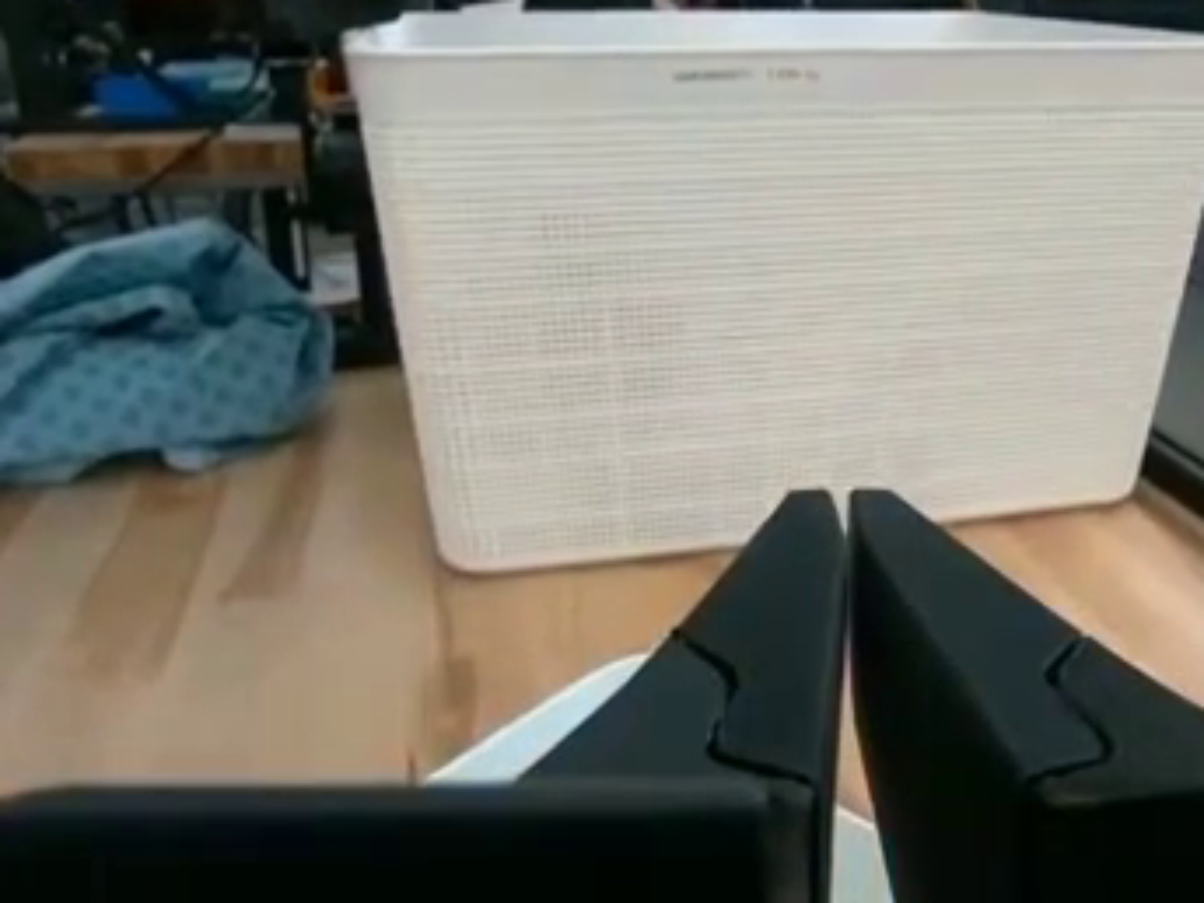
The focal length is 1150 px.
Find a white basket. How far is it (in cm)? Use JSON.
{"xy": [789, 239], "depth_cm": 45.1}
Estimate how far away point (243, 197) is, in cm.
171.1
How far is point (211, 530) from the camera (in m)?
0.524
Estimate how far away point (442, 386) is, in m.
0.444
